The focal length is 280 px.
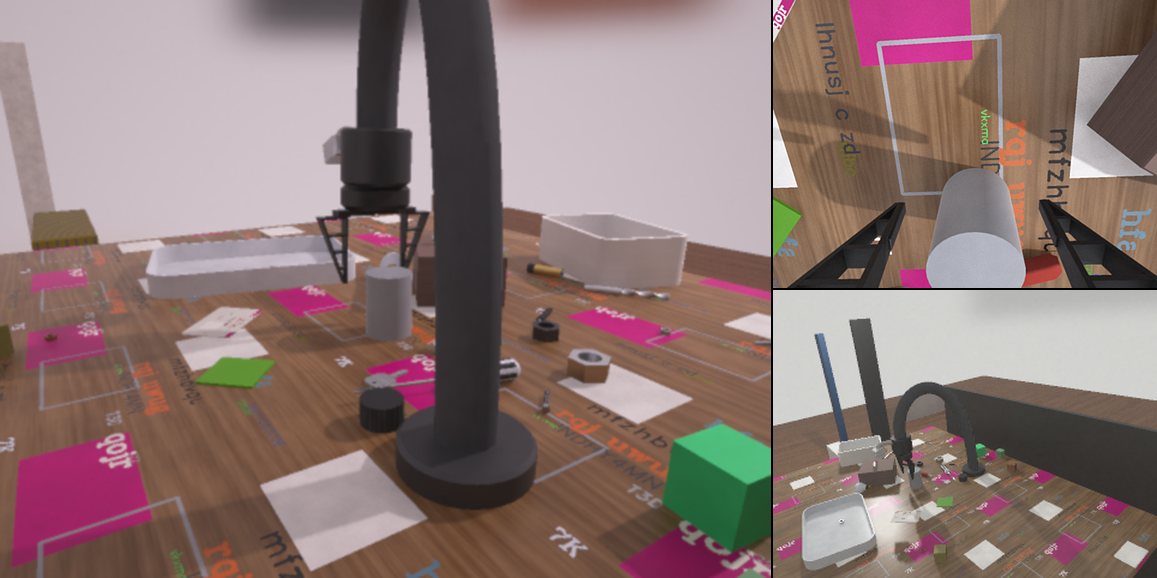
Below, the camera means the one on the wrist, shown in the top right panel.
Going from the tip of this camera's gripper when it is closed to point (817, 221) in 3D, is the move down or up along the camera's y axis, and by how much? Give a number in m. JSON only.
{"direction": "down", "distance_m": 0.028}

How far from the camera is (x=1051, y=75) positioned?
6.35 inches

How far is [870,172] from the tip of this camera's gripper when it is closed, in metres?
0.087

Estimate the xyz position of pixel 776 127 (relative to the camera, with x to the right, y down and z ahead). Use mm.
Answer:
(-123, -11, 179)

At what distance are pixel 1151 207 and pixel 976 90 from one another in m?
0.146

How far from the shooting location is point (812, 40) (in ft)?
0.522

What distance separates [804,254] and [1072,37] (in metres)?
0.245

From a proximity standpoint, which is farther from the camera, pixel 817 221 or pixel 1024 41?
pixel 817 221

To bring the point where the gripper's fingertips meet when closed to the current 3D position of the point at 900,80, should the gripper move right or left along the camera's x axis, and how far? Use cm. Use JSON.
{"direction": "left", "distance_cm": 4.2}

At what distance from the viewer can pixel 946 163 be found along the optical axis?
0.604 feet

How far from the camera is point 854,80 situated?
0.547 ft

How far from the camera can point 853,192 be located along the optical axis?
195mm

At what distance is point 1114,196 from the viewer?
0.188 meters

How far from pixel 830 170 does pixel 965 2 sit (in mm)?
138

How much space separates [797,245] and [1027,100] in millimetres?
203

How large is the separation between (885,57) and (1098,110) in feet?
0.426

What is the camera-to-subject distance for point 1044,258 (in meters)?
0.202

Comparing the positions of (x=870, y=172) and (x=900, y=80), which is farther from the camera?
(x=870, y=172)

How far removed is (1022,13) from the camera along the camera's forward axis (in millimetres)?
150

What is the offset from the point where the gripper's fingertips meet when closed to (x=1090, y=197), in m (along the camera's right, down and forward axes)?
(0.083, 0.007, 0.054)

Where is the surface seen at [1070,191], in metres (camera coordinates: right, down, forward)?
(0.072, 0.032, 0.188)

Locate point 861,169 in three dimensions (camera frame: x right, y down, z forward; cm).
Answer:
(-7.0, 1.7, 18.8)

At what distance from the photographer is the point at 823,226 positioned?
8.14 inches

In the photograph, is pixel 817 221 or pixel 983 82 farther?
pixel 817 221

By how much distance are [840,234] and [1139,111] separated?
0.692ft
